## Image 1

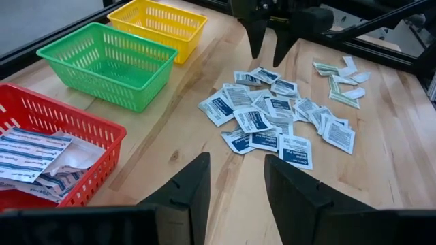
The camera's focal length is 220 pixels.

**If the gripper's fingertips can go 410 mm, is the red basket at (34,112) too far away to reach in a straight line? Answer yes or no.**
No.

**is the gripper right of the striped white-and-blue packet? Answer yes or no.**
Yes.

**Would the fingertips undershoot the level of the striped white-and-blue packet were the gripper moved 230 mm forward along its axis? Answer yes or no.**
No.

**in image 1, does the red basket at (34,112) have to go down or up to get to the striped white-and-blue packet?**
Down.

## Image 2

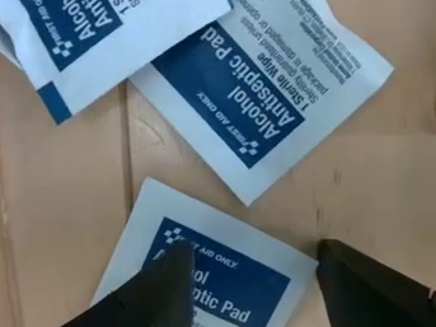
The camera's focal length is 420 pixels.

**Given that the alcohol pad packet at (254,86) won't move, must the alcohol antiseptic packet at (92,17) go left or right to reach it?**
Right.

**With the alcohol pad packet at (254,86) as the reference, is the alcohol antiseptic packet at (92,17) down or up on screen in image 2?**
Up.

